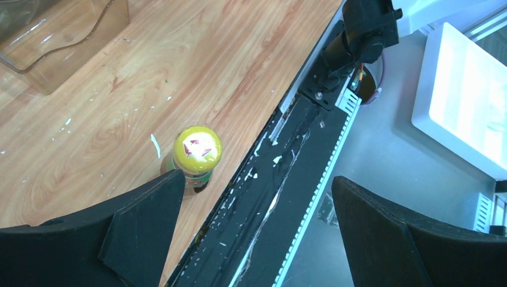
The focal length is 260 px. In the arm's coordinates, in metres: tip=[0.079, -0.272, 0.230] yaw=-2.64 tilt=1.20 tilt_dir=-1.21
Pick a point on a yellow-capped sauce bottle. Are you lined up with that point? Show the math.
Yellow-capped sauce bottle: at (194, 156)
Going straight down, the gripper lands at: (204, 205)
Offset right in the image ≈ -0.034 m
Offset up in the image ≈ 0.017 m
Image right, in the arm's axes = (cos(yaw), sin(yaw)) = (cos(-2.64), sin(-2.64)) = (-0.877, -0.481)
Image up, in the arm's axes = (-sin(yaw), cos(yaw)) = (0.481, -0.877)
Move = offset right × image right + offset up × image up = -0.034 × (-0.877, -0.481) + 0.017 × (0.481, -0.877) = (0.038, 0.001) m
New position = tip + move = (0.079, -0.272) + (0.038, 0.001) = (0.117, -0.271) m
Length of the move = √(0.038² + 0.001²) = 0.038 m
Lined up (within 0.02 m)? 0.038 ≥ 0.02, so no
